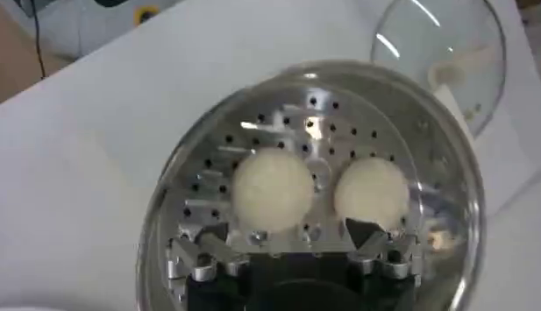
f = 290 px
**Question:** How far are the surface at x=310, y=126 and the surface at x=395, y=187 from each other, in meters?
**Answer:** 0.097 metres

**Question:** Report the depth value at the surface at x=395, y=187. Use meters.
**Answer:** 0.257 metres

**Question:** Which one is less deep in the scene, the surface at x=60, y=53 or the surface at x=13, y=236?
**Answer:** the surface at x=13, y=236

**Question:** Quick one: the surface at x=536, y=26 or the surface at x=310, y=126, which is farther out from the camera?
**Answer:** the surface at x=536, y=26

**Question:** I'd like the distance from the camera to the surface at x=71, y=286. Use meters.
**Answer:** 0.364 metres

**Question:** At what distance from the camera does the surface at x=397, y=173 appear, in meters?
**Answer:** 0.267 metres

